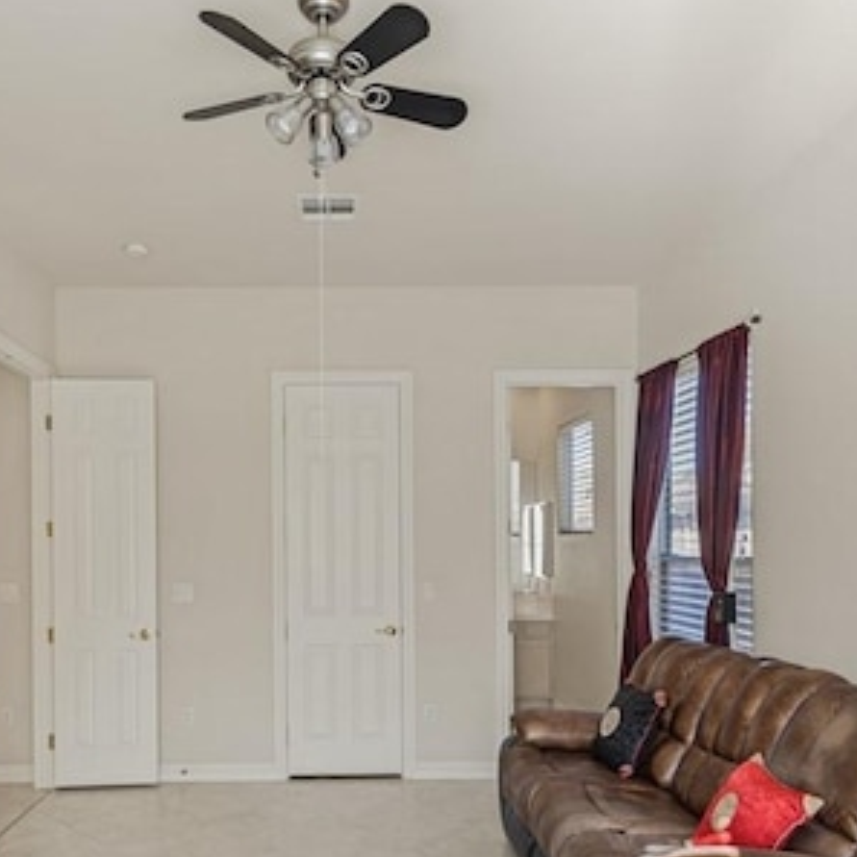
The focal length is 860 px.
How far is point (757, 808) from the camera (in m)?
2.530
